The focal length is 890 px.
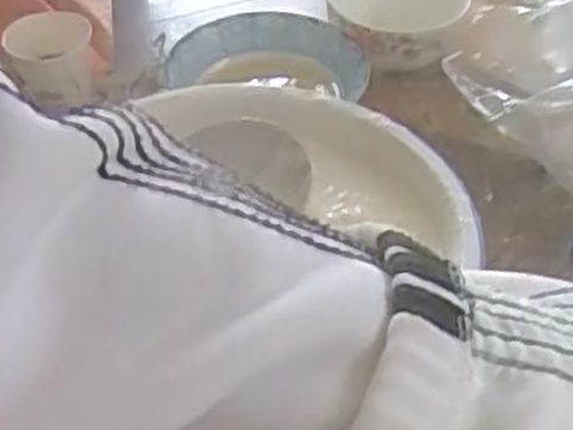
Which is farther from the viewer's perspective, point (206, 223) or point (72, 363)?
point (206, 223)

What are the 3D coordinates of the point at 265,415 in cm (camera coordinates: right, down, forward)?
(-0.4, 4.0, 18.1)

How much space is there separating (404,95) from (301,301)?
671mm

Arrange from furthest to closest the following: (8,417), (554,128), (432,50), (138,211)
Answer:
(432,50) → (554,128) → (138,211) → (8,417)

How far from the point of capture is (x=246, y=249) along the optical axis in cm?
19.1

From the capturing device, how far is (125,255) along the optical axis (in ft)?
0.60

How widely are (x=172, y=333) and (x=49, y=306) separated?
0.078ft

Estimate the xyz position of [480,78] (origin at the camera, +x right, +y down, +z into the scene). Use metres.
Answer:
(0.165, -0.117, 0.751)

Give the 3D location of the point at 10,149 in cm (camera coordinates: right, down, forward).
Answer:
(-5.2, -1.3, 17.2)

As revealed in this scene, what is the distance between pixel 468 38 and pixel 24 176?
658 millimetres

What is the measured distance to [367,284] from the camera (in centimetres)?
19.1

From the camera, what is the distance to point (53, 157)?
0.18 m

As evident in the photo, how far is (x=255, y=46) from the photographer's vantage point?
2.762 ft

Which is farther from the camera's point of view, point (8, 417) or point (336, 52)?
point (336, 52)

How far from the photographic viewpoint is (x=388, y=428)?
0.584 feet

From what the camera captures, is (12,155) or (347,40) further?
(347,40)

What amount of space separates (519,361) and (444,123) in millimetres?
621

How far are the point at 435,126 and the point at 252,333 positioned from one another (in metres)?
0.65

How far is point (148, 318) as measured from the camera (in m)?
0.18

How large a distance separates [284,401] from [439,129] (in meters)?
0.64

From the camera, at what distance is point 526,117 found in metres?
0.69

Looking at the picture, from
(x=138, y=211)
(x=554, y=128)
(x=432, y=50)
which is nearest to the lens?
(x=138, y=211)

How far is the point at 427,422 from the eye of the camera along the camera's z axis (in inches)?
7.15
